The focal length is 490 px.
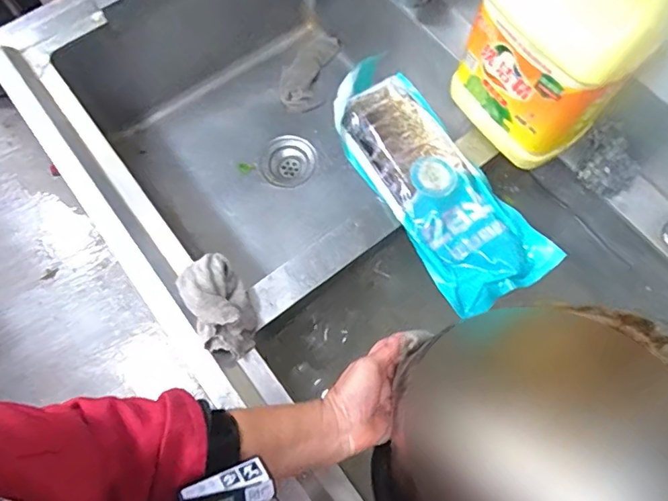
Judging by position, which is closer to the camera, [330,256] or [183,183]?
[330,256]

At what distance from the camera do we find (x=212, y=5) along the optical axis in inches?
35.84

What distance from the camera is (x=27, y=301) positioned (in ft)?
4.74

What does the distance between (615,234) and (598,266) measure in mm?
56

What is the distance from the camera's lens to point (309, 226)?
954 mm

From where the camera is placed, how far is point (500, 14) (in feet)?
1.87

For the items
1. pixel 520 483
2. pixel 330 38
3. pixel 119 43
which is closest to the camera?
pixel 520 483

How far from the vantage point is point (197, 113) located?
1.02 metres

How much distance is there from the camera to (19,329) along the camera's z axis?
55.93 inches

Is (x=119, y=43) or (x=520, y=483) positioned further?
(x=119, y=43)

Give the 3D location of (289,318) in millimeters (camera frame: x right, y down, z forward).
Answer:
(-65, 99, 707)

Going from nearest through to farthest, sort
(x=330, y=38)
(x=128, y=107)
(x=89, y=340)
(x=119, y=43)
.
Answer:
(x=119, y=43), (x=128, y=107), (x=330, y=38), (x=89, y=340)

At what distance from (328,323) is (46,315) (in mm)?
1111

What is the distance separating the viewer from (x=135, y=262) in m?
1.49

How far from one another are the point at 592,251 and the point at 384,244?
13.22 inches

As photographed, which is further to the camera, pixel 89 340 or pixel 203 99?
pixel 89 340

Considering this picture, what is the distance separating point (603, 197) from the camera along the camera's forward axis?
684mm

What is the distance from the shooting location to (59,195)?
152.1cm

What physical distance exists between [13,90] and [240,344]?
65.6 centimetres

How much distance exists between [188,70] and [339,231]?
0.56m

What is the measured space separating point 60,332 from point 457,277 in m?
1.26

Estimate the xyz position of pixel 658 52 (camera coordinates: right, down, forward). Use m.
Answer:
(0.423, -0.259, 0.634)

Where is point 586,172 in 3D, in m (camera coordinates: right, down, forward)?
(0.356, -0.110, 0.685)
